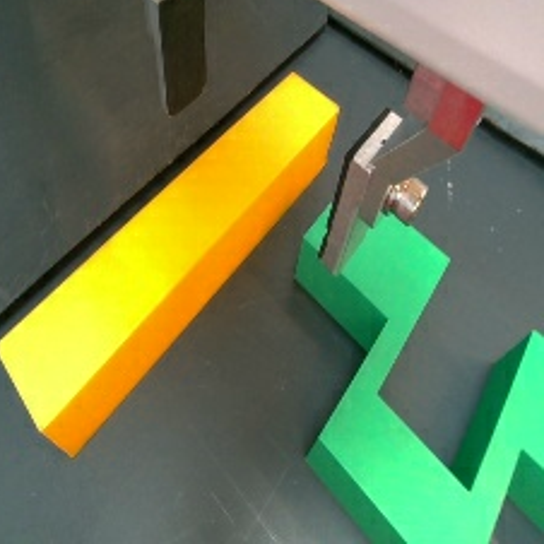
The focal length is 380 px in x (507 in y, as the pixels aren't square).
Q1. open gripper how much for the long yellow-orange rectangular bar at (85, 347)?
Options: 5 cm | 4 cm
A1. 5 cm

Q2. What's the range from the camera to the long yellow-orange rectangular bar at (85, 347)?
Options: 11 cm | 16 cm | 23 cm
A2. 16 cm

